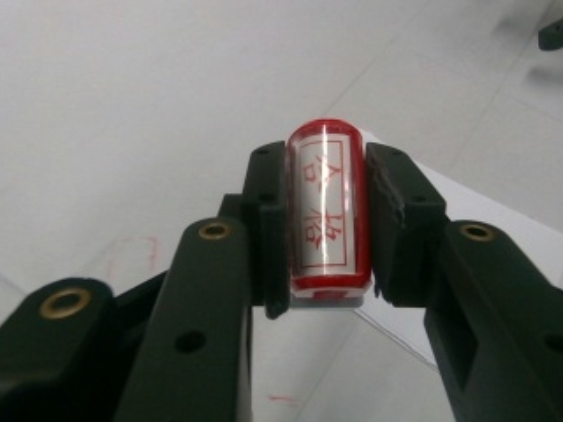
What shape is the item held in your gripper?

Roughly cylindrical

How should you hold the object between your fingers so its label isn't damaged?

Gently, with a steady grip

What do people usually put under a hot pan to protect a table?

A trivet

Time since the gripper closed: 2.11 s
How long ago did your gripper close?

2.11 s

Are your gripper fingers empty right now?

No, they are holding a small red object with a white label.

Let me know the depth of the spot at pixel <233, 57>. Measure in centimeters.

29.8

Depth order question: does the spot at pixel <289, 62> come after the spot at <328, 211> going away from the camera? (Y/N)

Y

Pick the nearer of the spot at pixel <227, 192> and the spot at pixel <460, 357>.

spot at pixel <460, 357>

